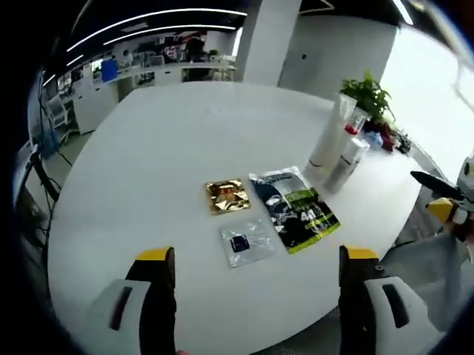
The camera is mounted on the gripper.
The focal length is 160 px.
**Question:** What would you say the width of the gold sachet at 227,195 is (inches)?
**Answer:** 2.5 inches

